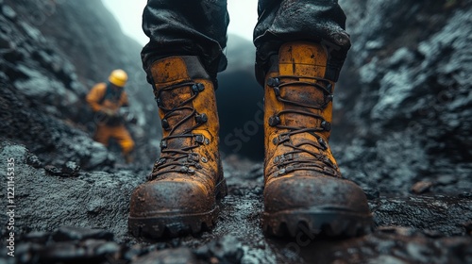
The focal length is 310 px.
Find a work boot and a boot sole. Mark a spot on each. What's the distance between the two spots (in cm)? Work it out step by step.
Work boot: pixel (306, 152), depth ~ 41.0 cm
Boot sole: pixel (316, 223), depth ~ 30.7 cm
Difference in the image plane ~ 6.5 cm
Depth difference = 41.0 - 30.7 = 10.3 cm
Distance = sqrt(difference in the image plane**2 + depth difference**2) = sqrt(6.5**2 + 10.3**2) = 12.2 cm
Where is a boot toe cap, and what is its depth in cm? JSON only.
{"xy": [314, 194], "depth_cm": 32.1}
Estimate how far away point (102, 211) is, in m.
0.454
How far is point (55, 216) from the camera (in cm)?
42.1
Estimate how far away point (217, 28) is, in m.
0.543
